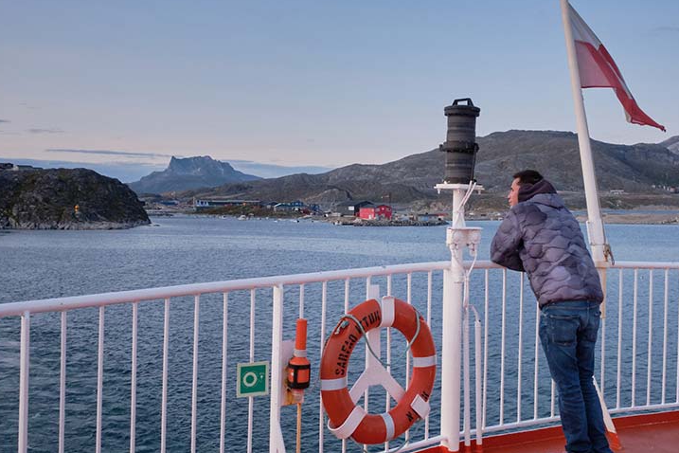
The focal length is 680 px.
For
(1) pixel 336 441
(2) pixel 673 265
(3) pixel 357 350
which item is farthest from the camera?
(3) pixel 357 350

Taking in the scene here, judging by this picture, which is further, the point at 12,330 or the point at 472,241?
the point at 12,330

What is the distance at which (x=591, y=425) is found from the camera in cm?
326

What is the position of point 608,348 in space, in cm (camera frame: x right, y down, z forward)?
(759, 344, 1867)

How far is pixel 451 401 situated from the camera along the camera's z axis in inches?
139

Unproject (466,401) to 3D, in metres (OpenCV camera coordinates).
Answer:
(0.70, 0.96, 3.71)

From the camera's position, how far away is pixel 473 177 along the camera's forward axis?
357 cm

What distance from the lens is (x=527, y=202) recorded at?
3073 mm

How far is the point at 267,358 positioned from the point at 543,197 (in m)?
15.9

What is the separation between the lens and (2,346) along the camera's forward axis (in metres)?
21.1

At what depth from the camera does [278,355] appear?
9.53ft

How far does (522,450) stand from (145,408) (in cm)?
1210

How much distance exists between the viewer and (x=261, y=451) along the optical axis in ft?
37.8

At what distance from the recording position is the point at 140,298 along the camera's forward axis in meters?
2.61

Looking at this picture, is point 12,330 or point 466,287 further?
point 12,330

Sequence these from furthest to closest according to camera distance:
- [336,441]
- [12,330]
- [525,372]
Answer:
1. [12,330]
2. [525,372]
3. [336,441]

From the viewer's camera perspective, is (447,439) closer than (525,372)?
Yes

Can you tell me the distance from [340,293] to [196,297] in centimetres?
2625

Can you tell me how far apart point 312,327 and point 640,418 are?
46.3 feet

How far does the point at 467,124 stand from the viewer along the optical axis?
3.50 meters

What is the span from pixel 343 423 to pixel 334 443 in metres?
10.3

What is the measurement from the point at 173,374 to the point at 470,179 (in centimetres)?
1400

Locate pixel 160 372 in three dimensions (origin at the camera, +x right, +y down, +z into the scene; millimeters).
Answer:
(-4400, 3616, 17127)
